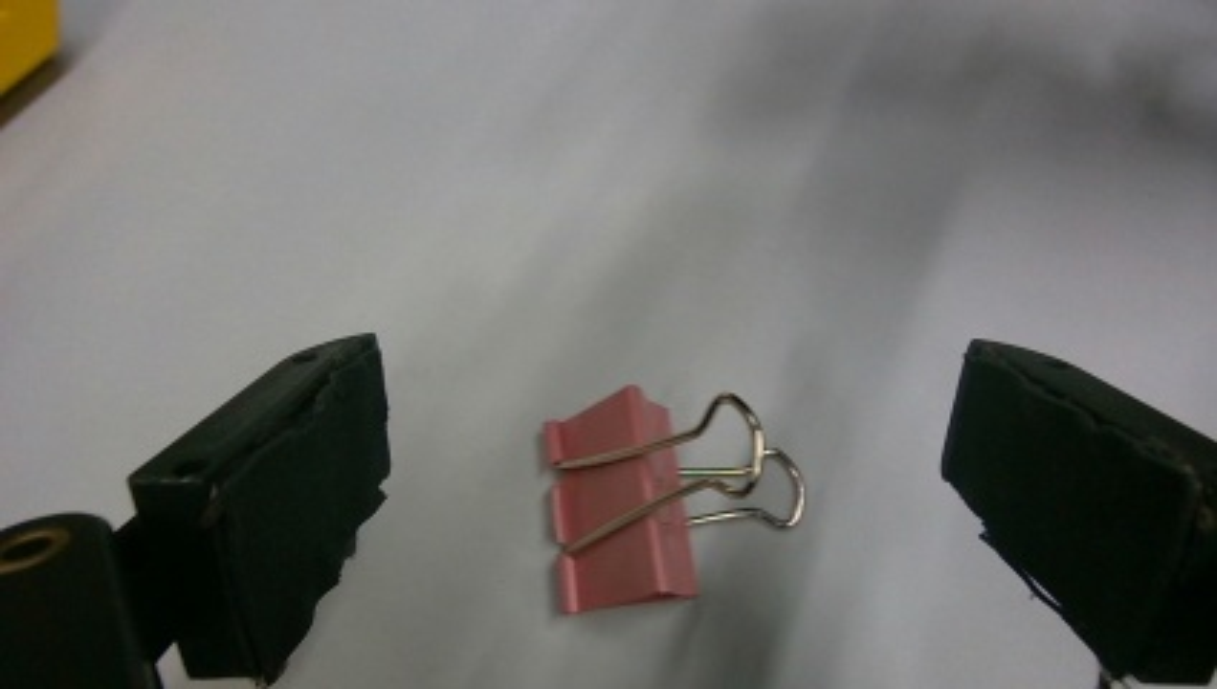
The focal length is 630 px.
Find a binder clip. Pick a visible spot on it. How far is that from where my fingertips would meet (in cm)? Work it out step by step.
Where the fingertips would meet: at (661, 386), depth ≈ 11.4 cm
Binder clip: at (624, 486), depth ≈ 12.6 cm
Ahead = object depth − fingertip depth = 12.6 − 11.4 = 1.2 cm
Right of the fingertips ≈ -0.6 cm
Down from the fingertips ≈ 2.1 cm
Straight-line distance = √(ahead² + right² + down²) = √(1.2² + (-0.6)² + 2.1²) = 2.5 cm
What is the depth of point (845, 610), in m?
0.134
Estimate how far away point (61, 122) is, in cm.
19.2
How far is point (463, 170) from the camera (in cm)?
18.5
